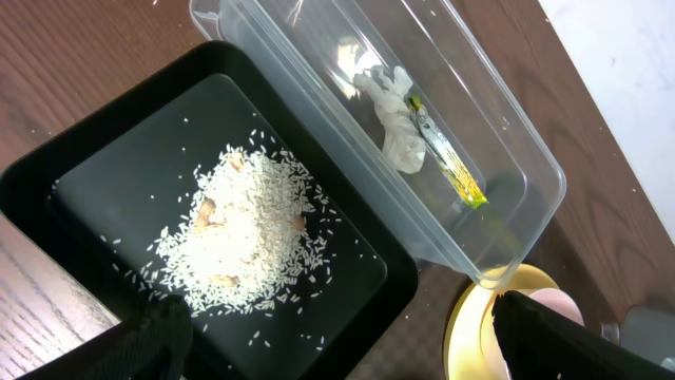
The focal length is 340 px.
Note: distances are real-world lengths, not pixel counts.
distance from the spot at pixel (x=222, y=355) to the spot at pixel (x=12, y=155): 21.2 cm
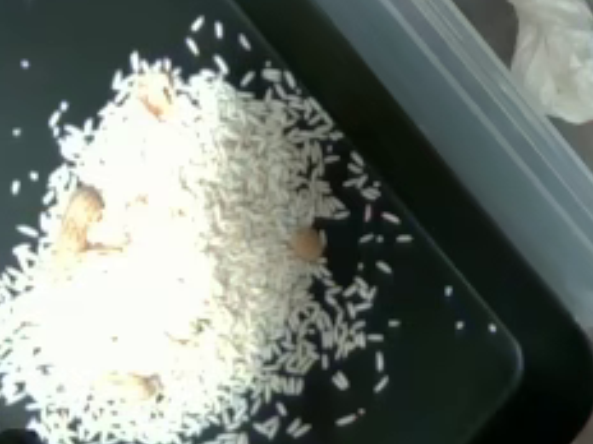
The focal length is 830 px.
distance from the spot at pixel (x=295, y=215) to the spot at pixel (x=238, y=59): 6.0 cm
